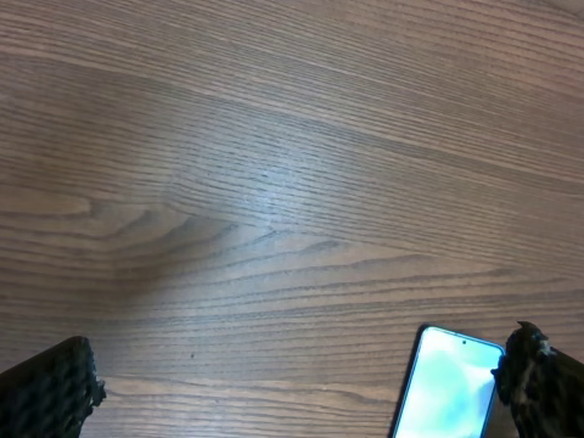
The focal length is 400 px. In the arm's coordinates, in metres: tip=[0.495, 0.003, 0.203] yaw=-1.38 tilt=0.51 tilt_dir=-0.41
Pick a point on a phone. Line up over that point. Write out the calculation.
Phone: at (445, 403)
Where the gripper would land: (201, 253)
Gap right in the picture ≈ 0.215 m
Gap up in the picture ≈ -0.142 m
Picture right, in the arm's axes = (cos(yaw), sin(yaw)) = (cos(-1.38), sin(-1.38)) = (0.190, -0.982)
Picture up, in the arm's axes = (-sin(yaw), cos(yaw)) = (0.982, 0.190)
Move = gap right × picture right + gap up × picture up = 0.215 × (0.190, -0.982) + (-0.142) × (0.982, 0.190) = (-0.099, -0.238) m
Goal = tip + move = (0.495, 0.003) + (-0.099, -0.238) = (0.396, -0.235) m
Distance to move = √((-0.099)² + (-0.238)²) = 0.258 m
Lined up to begin with (within 0.02 m)? 0.258 ≥ 0.02, so no
